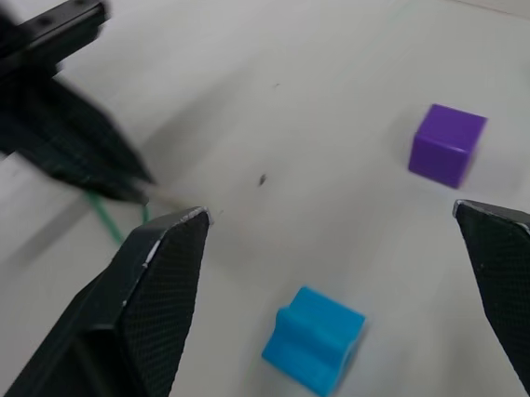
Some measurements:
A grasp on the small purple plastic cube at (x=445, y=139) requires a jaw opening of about 2.8 cm.
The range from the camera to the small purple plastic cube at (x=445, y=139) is 17.8 cm.
